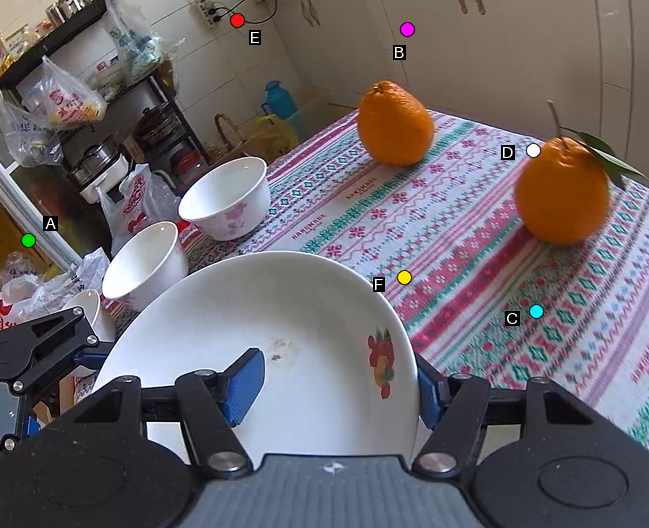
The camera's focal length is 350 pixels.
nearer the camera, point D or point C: Point C.
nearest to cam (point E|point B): Point B.
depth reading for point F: 28 cm.
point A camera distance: 117 cm.
